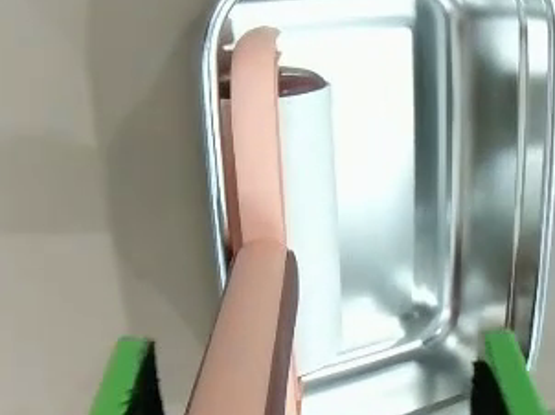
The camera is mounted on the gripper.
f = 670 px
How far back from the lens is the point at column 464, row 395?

Somewhere near 0.270 m.

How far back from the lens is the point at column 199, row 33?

Somewhere near 0.232 m.

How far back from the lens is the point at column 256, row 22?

Somewhere near 0.235 m.

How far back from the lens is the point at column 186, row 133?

Somewhere near 0.241 m.

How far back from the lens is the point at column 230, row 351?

Somewhere near 0.139 m.

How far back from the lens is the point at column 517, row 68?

Somewhere near 0.236 m.

